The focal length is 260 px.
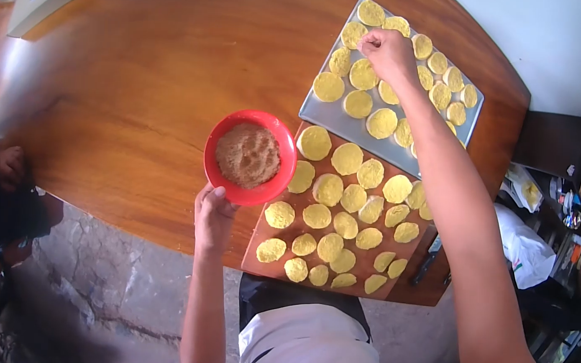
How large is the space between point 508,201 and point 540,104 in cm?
114.0

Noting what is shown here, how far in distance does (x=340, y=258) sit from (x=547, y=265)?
62.27 inches

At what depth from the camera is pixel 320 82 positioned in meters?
0.483

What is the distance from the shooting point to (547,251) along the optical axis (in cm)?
93.8

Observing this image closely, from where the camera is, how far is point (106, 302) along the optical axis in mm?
1291

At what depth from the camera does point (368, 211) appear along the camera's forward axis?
0.559 metres

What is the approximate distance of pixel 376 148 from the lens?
56.4 centimetres

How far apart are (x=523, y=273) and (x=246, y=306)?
1.694 m

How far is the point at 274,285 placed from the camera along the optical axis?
56.4 centimetres

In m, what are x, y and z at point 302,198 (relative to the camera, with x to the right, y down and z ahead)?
(0.024, 0.036, 0.531)

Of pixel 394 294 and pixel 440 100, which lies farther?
pixel 394 294

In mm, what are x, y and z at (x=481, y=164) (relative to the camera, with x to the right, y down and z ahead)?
(558, -62, 610)

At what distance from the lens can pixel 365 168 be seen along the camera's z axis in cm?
52.9

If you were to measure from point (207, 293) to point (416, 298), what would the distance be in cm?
68.5

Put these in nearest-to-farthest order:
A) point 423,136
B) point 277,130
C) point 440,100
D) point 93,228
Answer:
point 423,136
point 277,130
point 440,100
point 93,228

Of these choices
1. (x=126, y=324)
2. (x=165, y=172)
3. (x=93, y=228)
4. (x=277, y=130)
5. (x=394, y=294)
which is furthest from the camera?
(x=126, y=324)

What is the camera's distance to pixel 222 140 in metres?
0.394

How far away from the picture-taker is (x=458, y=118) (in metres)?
0.564

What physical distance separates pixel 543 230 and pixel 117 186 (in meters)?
2.711

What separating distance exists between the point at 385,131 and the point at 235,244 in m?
0.410

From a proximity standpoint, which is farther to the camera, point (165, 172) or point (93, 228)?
point (93, 228)

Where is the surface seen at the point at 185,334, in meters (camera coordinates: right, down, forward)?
(-0.182, 0.242, 0.343)

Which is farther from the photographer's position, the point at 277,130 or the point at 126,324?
the point at 126,324
